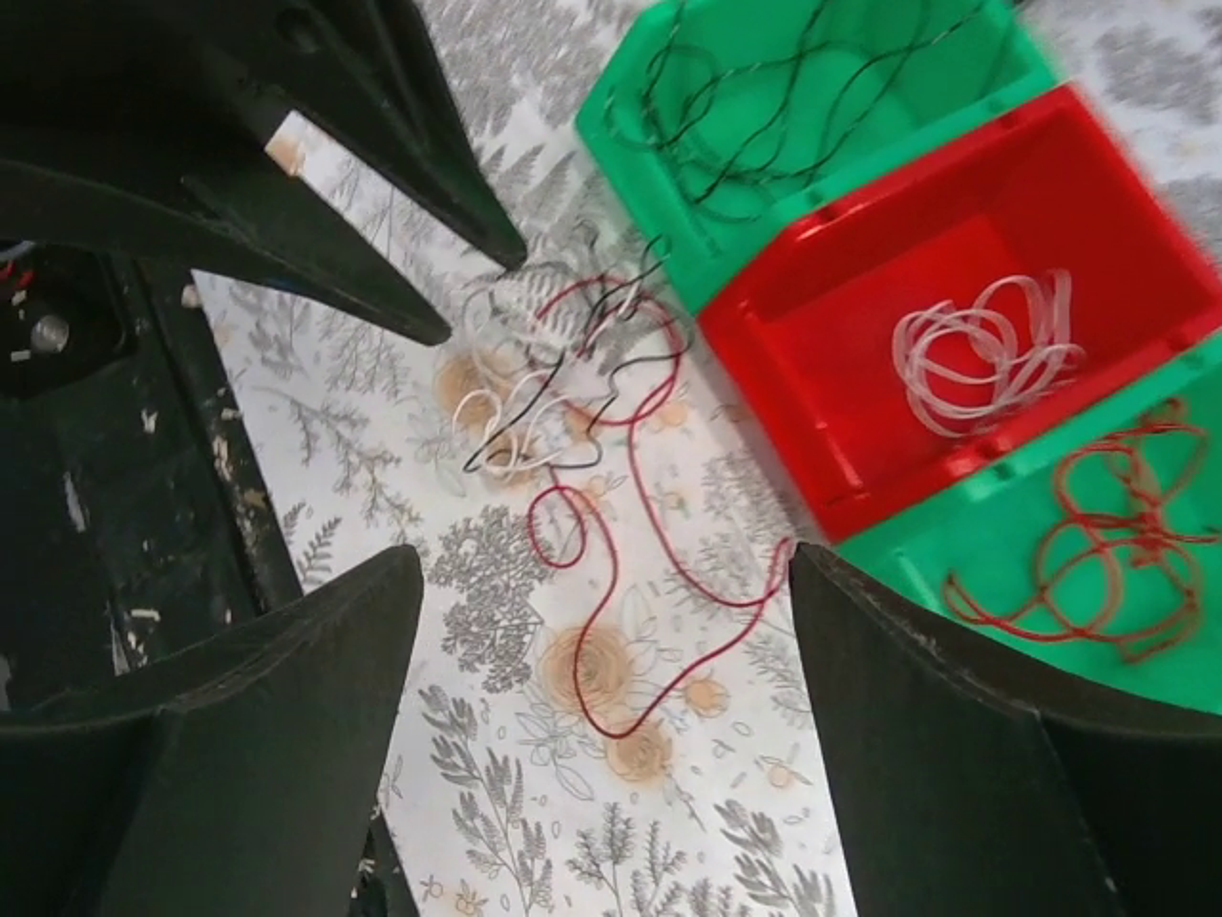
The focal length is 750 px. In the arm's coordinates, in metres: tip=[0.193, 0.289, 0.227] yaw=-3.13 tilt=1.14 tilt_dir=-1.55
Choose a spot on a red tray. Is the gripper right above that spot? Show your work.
Red tray: pixel (1033, 195)
Where the gripper would land: (619, 626)
Gap right in the picture: about 0.193 m
Gap up in the picture: about 0.192 m
Picture right, in the arm's axes = (cos(yaw), sin(yaw)) = (cos(-3.13), sin(-3.13)) = (-1.000, -0.012)
Picture up, in the arm's axes = (-sin(yaw), cos(yaw)) = (0.012, -1.000)
Move = gap right * picture right + gap up * picture up = 0.193 * (-1.000, -0.012) + 0.192 * (0.012, -1.000) = (-0.191, -0.194) m
Goal = tip + move = (0.193, 0.289) + (-0.191, -0.194) = (0.002, 0.095) m
Distance to move = sqrt((-0.191)^2 + (-0.194)^2) = 0.272 m
Lined up (within 0.02 m)? 0.272 >= 0.02, so no
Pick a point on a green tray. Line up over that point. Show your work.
Green tray: pixel (936, 94)
Where the gripper would land: (619, 626)
Gap right in the picture: about 0.158 m
Gap up in the picture: about 0.255 m
Picture right, in the arm's axes = (cos(yaw), sin(yaw)) = (cos(-3.13), sin(-3.13)) = (-1.000, -0.012)
Picture up, in the arm's axes = (-sin(yaw), cos(yaw)) = (0.012, -1.000)
Move = gap right * picture right + gap up * picture up = 0.158 * (-1.000, -0.012) + 0.255 * (0.012, -1.000) = (-0.155, -0.257) m
Goal = tip + move = (0.193, 0.289) + (-0.155, -0.257) = (0.038, 0.032) m
Distance to move = sqrt((-0.155)^2 + (-0.257)^2) = 0.300 m
Lined up before the move (within 0.02 m)? 0.300 >= 0.02, so no
